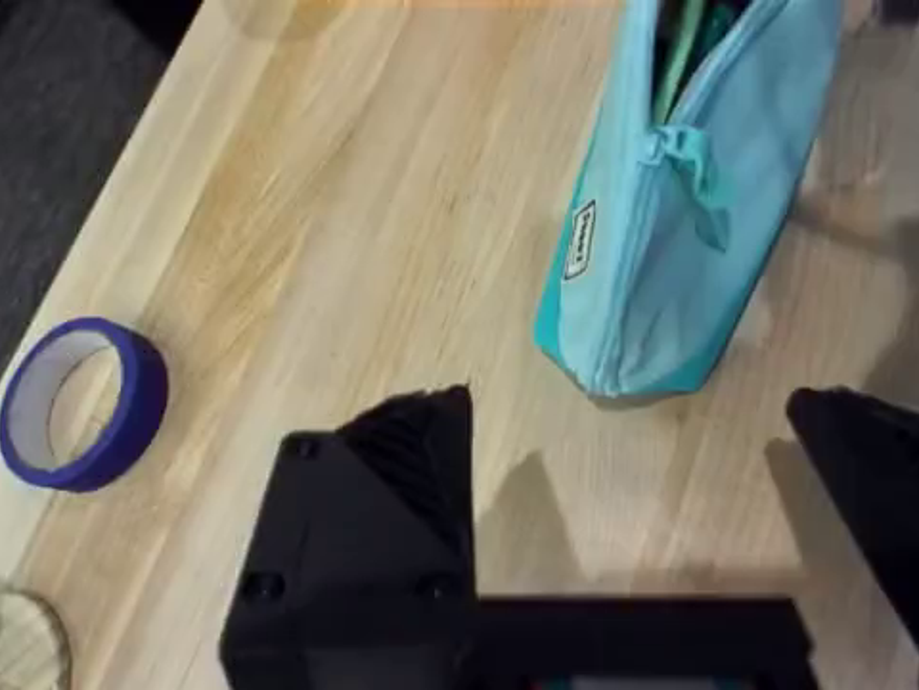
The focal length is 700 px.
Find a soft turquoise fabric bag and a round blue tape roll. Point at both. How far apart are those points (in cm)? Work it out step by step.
Soft turquoise fabric bag: at (682, 211), depth: about 23.9 cm
Round blue tape roll: at (79, 403), depth: about 41.2 cm
Difference across the image: about 31.5 cm
Depth difference = 41.2 - 23.9 = 17.3 cm
Straight-line distance = sqrt(difference across the image^2 + depth difference^2) = sqrt(31.5^2 + 17.3^2) = 35.9 cm
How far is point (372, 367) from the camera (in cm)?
35.4
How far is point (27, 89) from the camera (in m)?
2.12
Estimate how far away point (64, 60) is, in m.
2.11
